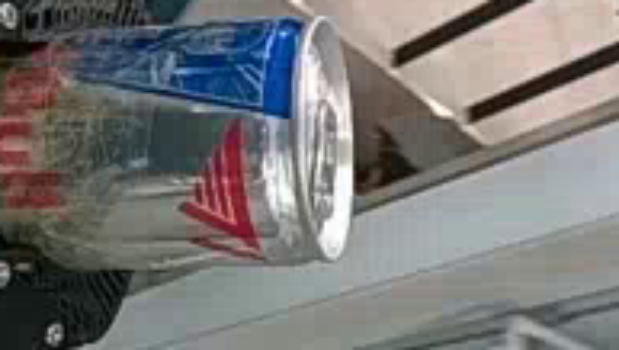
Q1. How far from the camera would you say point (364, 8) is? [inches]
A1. 56.1 in

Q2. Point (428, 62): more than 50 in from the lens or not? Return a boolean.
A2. True

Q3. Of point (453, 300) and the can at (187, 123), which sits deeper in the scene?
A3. Point (453, 300)

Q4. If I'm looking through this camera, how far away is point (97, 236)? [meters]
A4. 0.140 m

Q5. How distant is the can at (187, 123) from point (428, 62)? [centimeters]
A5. 146.2 cm

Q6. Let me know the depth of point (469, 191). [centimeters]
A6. 30.6 cm

